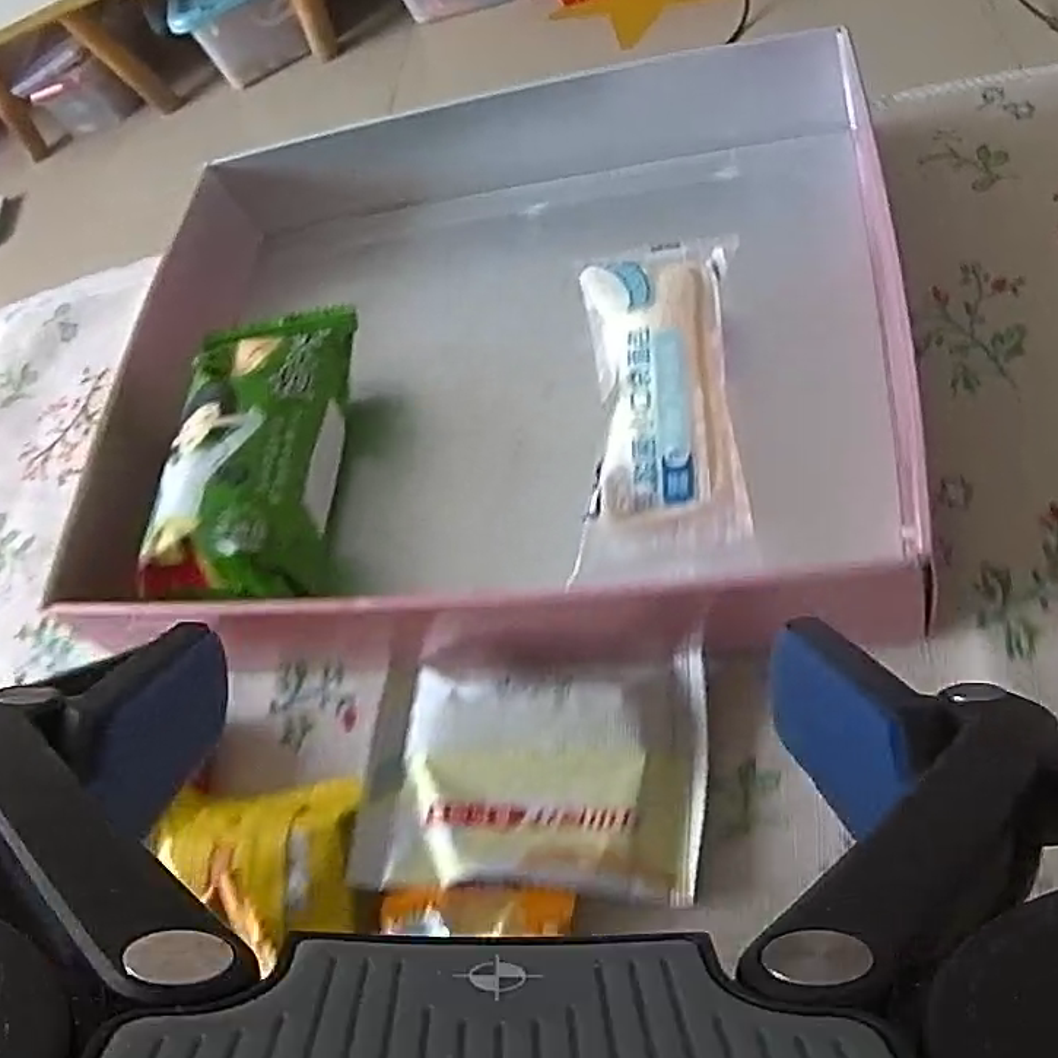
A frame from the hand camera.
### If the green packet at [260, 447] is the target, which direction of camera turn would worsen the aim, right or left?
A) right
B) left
A) right

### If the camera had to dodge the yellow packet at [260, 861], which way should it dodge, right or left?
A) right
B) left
A) right

